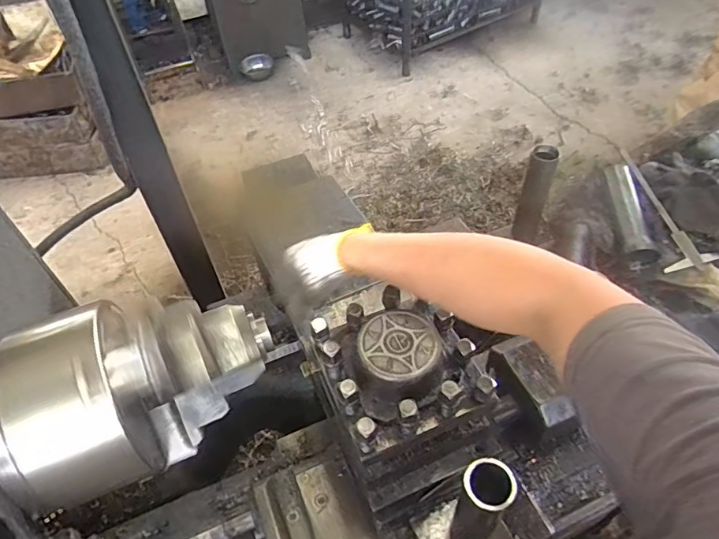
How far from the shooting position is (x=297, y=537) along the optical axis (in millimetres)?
592

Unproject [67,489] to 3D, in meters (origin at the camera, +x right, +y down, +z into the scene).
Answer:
(-0.283, 0.214, 0.487)

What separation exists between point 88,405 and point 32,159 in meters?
2.311

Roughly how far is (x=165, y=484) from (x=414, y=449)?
0.443 m

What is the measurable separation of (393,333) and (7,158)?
250.9 cm

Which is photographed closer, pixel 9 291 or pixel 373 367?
pixel 373 367

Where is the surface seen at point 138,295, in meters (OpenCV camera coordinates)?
(-0.844, 0.101, 1.920)

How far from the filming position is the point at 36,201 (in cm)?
227.8

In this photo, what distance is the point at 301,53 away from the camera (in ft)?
8.981

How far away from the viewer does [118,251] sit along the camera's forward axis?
2.042 metres

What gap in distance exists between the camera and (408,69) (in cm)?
267.4

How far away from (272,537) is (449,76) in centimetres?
260.4

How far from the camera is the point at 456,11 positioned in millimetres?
2604

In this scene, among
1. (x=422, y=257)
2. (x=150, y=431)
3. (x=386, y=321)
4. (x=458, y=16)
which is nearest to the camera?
(x=422, y=257)

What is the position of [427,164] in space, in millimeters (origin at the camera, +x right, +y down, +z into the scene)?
(299, -461, 2204)

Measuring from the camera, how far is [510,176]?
7.028ft

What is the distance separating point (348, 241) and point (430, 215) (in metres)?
1.467

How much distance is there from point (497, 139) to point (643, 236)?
1.617 metres

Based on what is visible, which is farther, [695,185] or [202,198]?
[202,198]

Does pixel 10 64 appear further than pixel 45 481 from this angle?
Yes

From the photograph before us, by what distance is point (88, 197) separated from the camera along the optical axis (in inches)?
87.04

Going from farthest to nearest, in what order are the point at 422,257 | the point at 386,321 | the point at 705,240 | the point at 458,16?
1. the point at 458,16
2. the point at 705,240
3. the point at 386,321
4. the point at 422,257

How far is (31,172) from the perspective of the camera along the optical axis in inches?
93.97
